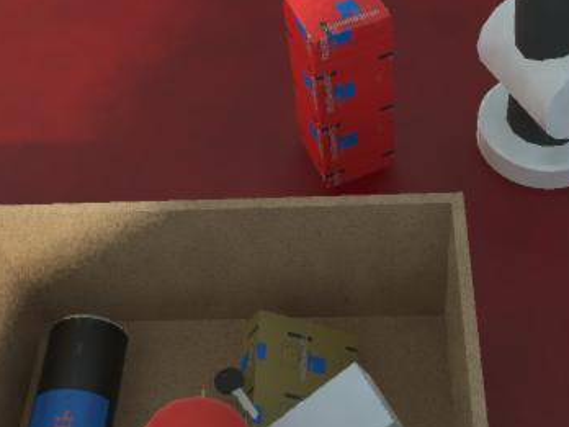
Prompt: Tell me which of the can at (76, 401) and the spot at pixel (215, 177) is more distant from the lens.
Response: The spot at pixel (215, 177)

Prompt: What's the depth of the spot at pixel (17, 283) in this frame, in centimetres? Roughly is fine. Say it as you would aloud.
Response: Eighty-one centimetres

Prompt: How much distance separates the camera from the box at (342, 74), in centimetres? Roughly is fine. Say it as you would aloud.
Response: Eighty-one centimetres

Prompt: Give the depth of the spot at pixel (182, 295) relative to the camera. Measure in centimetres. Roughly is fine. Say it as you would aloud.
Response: Eighty-two centimetres

